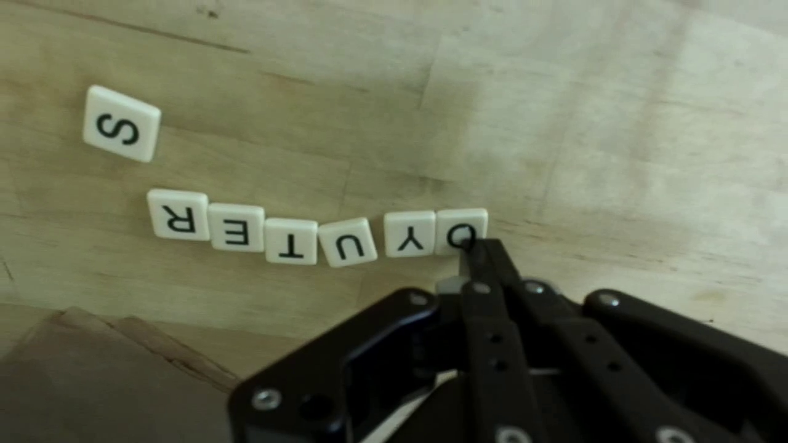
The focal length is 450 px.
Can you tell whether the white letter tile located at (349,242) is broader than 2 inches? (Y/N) N
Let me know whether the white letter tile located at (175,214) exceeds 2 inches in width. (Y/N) N
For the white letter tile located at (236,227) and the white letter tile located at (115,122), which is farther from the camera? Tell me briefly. The white letter tile located at (236,227) is further.
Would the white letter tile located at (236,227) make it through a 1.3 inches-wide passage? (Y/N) Y
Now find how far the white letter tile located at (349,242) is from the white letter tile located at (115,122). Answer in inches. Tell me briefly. Close to 3.2 inches.
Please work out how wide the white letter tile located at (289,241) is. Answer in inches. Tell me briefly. About 0.7 inches, judging by the image.
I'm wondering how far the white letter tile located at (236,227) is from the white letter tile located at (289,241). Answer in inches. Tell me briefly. Roughly 0.7 inches.
